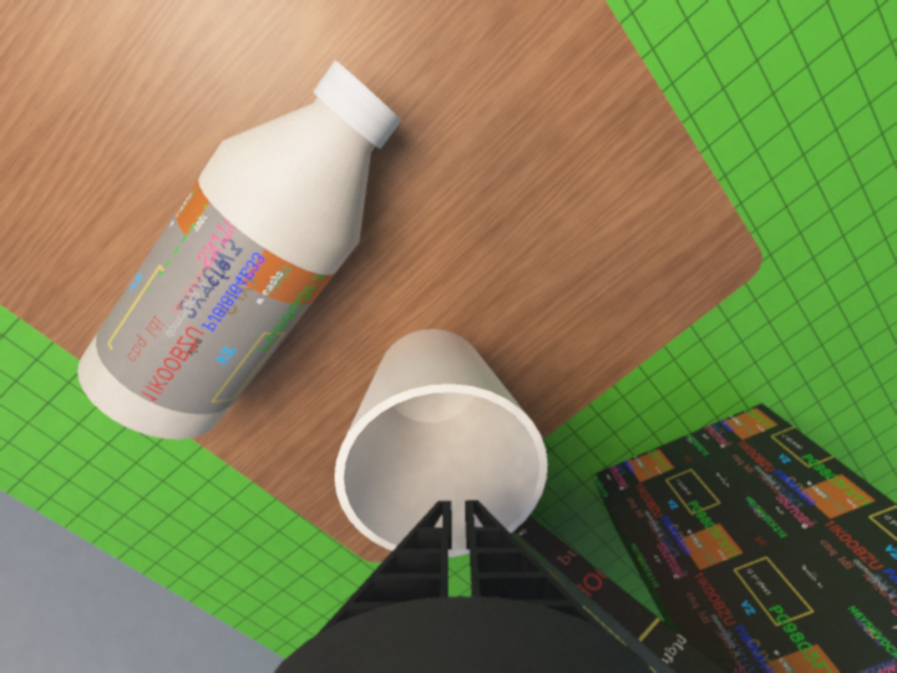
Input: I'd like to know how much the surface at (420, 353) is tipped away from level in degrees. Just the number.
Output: 82
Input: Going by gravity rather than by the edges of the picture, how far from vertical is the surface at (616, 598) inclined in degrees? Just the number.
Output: 0
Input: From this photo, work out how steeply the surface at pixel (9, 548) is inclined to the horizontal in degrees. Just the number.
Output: 90
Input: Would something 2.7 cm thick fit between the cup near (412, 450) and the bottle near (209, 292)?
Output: yep
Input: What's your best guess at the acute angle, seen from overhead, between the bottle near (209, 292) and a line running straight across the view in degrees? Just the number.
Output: 50
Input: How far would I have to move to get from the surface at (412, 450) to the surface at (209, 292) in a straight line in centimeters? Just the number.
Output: 12.2
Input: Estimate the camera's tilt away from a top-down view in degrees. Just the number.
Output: 23
